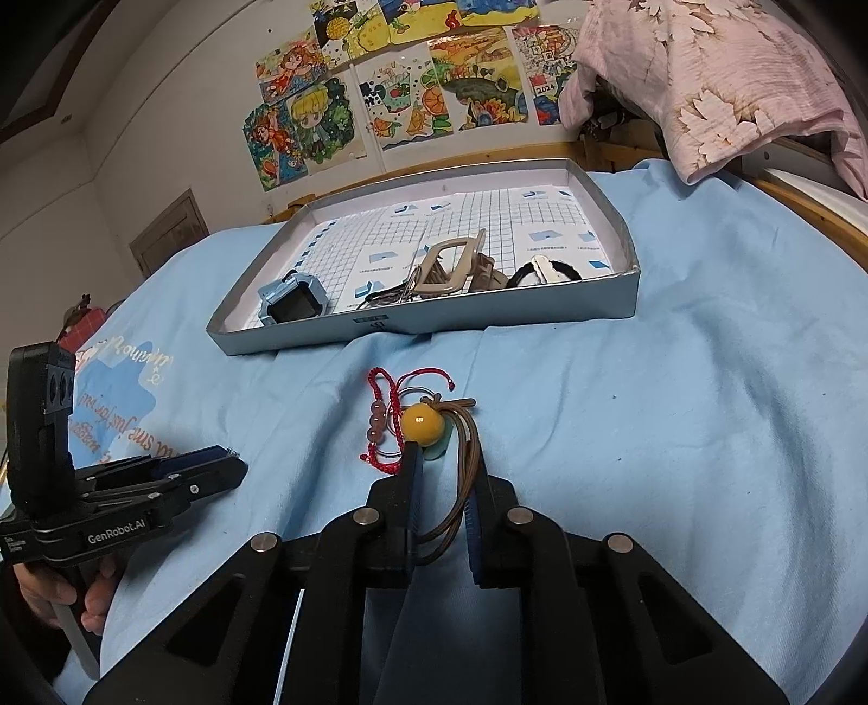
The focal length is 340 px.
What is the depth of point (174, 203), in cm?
120.8
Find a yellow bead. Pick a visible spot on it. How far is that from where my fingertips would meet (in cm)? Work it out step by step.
Where the fingertips would meet: at (439, 458), depth: about 12.9 cm
Yellow bead: at (418, 423), depth: about 12.5 cm
Ahead = object depth - fingertip depth = 12.5 - 12.9 = -0.4 cm
Right of the fingertips: about -0.8 cm
Down from the fingertips: about -1.5 cm
Straight-line distance = sqrt(ahead^2 + right^2 + down^2) = sqrt((-0.4)^2 + (-0.8)^2 + (-1.5)^2) = 1.7 cm
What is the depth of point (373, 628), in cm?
7.8
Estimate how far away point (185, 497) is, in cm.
12.3
